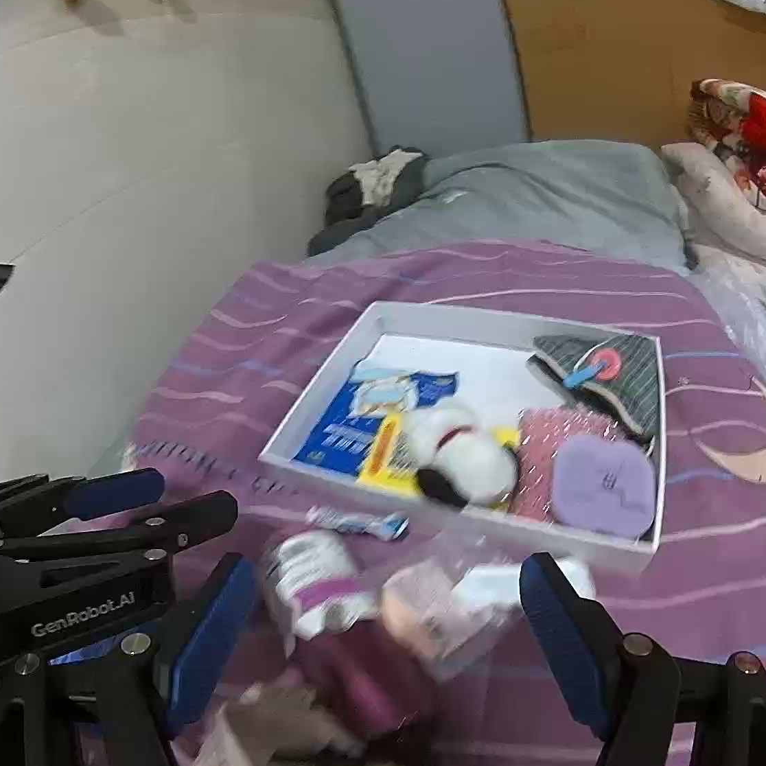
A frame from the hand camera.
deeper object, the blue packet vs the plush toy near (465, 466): blue packet
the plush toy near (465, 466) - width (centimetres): 4.9
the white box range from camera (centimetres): 37.1
